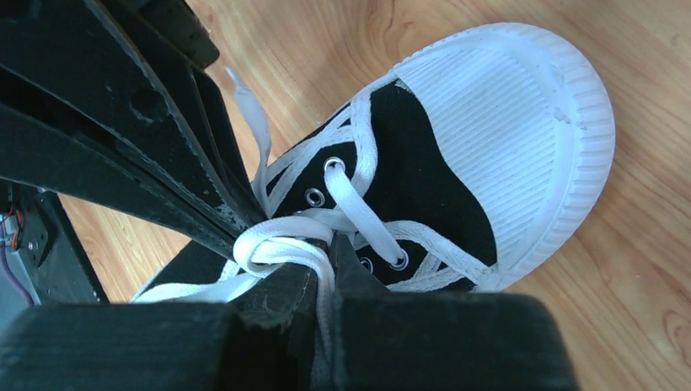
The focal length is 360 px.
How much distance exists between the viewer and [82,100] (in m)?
0.078

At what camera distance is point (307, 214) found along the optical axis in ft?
0.476

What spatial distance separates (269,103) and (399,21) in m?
0.088

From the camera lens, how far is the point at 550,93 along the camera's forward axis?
0.106 m

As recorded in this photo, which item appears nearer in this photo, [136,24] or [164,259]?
[136,24]

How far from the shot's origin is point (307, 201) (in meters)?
0.146

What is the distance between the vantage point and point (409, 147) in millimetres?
130

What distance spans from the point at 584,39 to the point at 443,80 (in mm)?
60

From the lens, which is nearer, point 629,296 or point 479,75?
point 479,75

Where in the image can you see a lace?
(278, 248)

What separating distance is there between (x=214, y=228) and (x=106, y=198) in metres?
0.033

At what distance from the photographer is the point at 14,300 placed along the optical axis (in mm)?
455

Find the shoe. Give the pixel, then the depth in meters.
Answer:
[513,130], 0.112 meters

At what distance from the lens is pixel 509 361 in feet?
0.099

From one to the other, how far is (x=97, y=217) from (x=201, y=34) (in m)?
0.292

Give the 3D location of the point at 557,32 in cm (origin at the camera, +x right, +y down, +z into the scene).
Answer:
(8.0, -6.2, 13.6)

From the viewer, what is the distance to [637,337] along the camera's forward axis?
135mm

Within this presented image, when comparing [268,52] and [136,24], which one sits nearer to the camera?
[136,24]

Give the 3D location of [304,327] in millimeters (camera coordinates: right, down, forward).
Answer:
(-8, 25, 69)
